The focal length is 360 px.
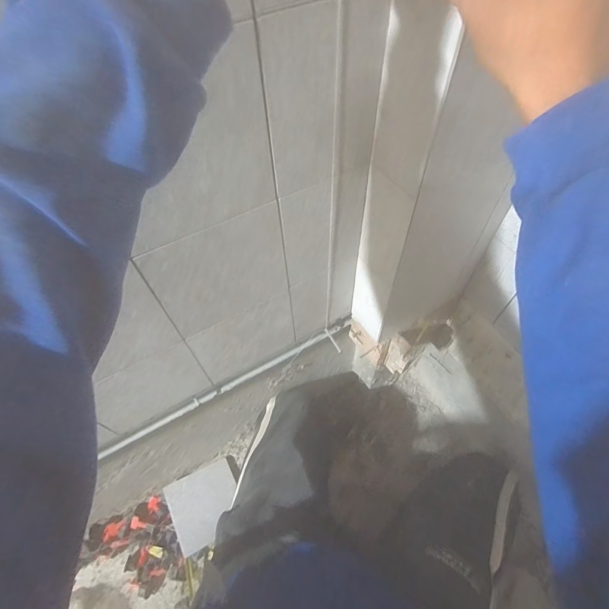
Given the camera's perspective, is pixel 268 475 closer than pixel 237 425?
Yes

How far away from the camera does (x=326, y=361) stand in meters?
0.781

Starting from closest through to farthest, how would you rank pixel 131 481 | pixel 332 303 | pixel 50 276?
pixel 50 276
pixel 332 303
pixel 131 481

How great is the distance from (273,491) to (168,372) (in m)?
0.262

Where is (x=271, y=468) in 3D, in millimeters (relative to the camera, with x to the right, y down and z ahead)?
(-55, 271, 590)

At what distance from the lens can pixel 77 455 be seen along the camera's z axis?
0.639ft

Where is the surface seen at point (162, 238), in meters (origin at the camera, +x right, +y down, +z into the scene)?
(-0.125, -0.058, 0.315)

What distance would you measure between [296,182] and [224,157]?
8.3cm

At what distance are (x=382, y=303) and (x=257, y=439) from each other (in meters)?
0.355

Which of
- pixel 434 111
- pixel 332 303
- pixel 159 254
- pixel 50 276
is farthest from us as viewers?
pixel 332 303

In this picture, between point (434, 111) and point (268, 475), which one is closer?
point (434, 111)

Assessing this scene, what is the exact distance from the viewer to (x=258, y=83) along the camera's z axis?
10.39 inches

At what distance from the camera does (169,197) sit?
29.1 centimetres

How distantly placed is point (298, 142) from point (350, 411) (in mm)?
707

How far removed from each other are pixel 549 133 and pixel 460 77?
0.108m

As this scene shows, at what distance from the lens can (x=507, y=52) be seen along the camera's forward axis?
0.603 feet

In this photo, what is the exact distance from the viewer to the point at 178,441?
2.229ft

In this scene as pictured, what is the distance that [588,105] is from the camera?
6.84 inches

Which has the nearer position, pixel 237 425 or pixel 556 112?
pixel 556 112

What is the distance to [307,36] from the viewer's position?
0.847 ft

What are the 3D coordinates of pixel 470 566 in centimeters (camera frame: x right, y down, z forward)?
(23.9, 37.8, 51.6)

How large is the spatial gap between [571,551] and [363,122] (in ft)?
1.204

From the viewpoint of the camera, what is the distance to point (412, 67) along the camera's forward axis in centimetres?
28.1
